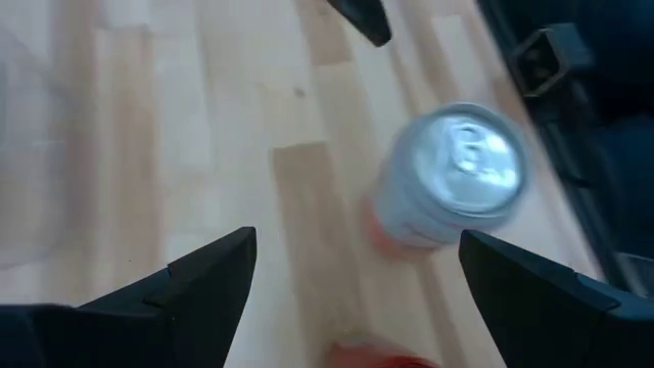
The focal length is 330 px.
| line length pixel column 1, row 174 to the can at column 450, row 178 | 31.9 cm |
| straight-line distance pixel column 123, row 70 to pixel column 547, row 75 | 36.1 cm |
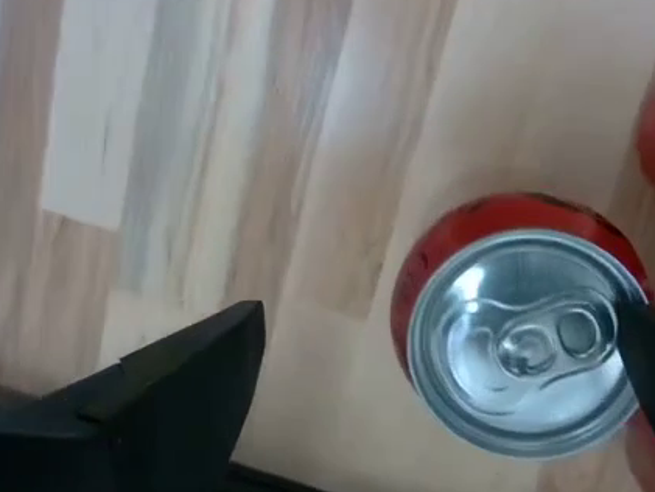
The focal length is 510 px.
| line length pixel column 223, row 281 to the round aluminium lid at column 525, row 340 | 17.8 cm |
| straight-line distance pixel column 47, row 251 to pixel column 111, row 284 | 3.7 cm |
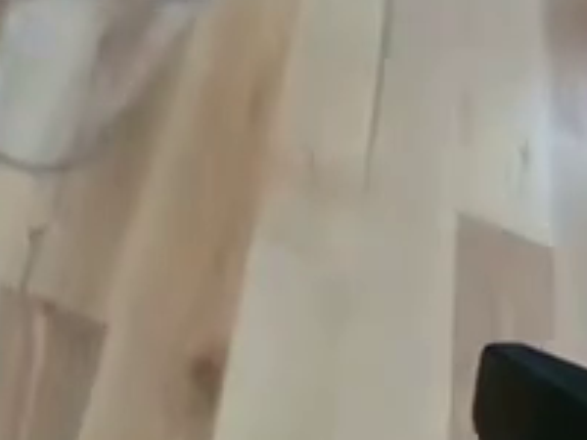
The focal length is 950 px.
| line length pixel column 562, row 195 to pixel column 553, row 209 | 1.2 cm |
| straight-line distance pixel column 512, row 268 to pixel column 242, row 107 | 13.1 cm |
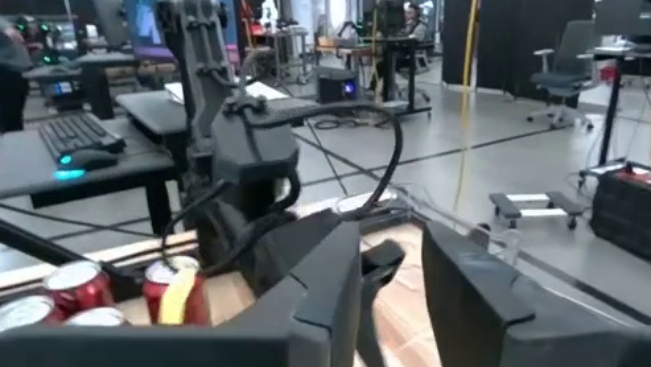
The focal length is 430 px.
| line length pixel column 635, row 7 to pixel column 416, row 357 | 276.5 cm |
| straight-line distance the red cans at column 77, row 291 to pixel column 501, row 17 | 544.3 cm |
